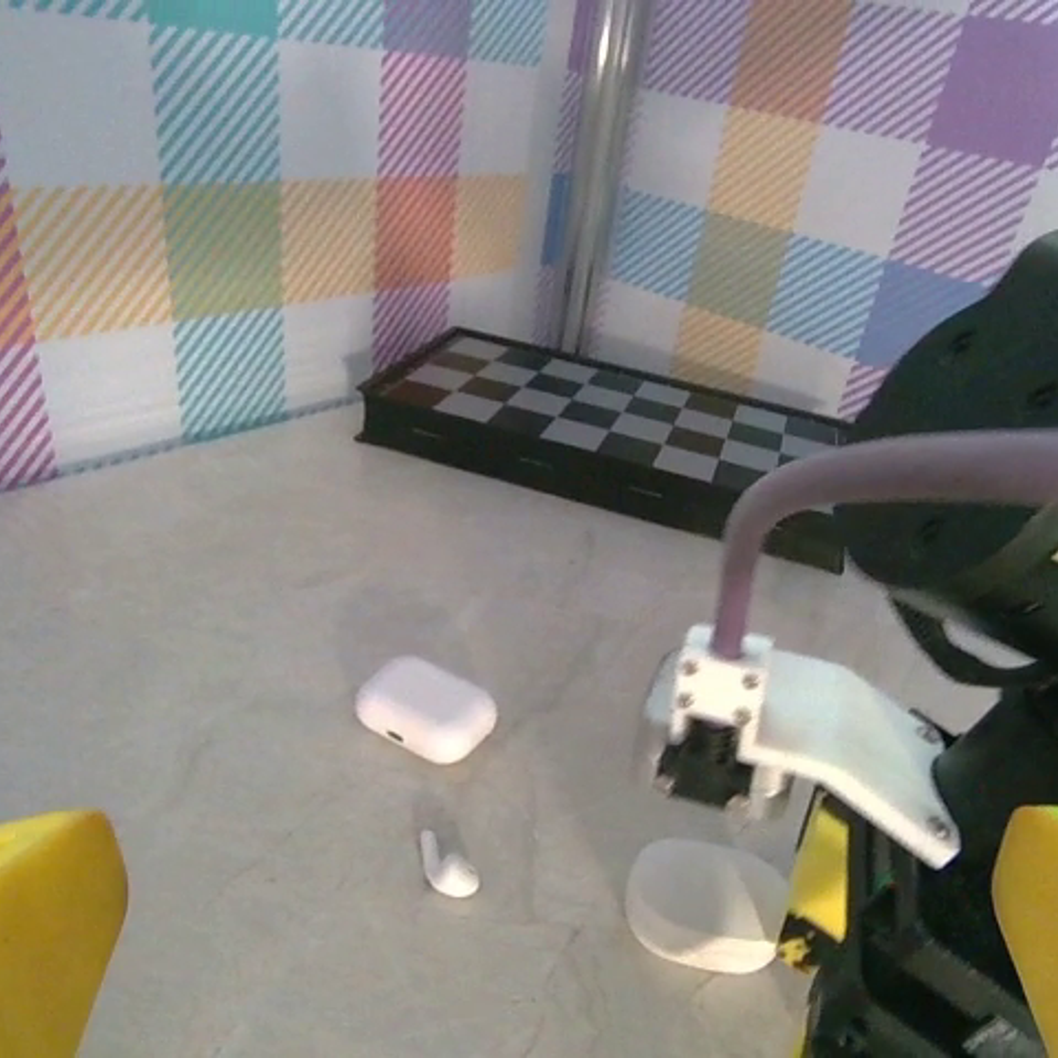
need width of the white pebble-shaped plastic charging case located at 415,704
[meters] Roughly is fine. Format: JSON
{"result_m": 0.04}
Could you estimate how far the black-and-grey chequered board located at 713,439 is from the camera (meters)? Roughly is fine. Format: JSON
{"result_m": 0.63}
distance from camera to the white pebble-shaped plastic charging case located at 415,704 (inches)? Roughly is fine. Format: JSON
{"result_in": 15}
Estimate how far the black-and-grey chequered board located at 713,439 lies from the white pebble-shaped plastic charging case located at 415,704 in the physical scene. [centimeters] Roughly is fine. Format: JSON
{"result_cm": 34}
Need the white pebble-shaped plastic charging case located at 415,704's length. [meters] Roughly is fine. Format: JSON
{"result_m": 0.06}
